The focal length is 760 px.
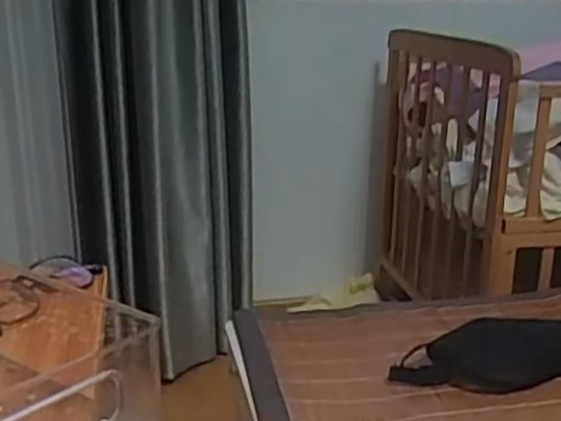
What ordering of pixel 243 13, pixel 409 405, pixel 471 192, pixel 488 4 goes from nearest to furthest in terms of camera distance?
pixel 409 405
pixel 471 192
pixel 243 13
pixel 488 4

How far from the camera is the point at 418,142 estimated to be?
1.745m

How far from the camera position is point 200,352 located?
2.057 meters

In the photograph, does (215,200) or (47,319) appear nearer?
(47,319)

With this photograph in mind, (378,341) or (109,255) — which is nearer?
(378,341)

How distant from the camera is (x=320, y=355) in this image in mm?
1217

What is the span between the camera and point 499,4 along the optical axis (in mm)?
1989

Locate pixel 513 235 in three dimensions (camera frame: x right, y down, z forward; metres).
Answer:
(0.444, 0.048, 1.432)

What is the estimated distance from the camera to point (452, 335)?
1188mm

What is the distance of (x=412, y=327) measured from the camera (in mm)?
1280

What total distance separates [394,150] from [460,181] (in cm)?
40.2

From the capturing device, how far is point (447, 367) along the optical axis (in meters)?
1.135

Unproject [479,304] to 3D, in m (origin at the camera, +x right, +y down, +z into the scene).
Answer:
(0.361, 0.170, 1.361)

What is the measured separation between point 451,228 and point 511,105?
392mm

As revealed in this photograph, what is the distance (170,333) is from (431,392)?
3.338ft

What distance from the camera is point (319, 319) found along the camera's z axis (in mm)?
1318

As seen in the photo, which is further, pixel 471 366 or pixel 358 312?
pixel 358 312

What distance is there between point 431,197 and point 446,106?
0.936ft

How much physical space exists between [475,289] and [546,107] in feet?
1.236

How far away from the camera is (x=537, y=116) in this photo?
1.356 meters

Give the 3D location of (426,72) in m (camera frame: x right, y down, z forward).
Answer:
(0.321, -0.303, 1.656)

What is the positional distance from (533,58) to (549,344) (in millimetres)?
642

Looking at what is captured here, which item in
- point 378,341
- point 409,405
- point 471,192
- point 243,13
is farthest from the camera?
point 243,13
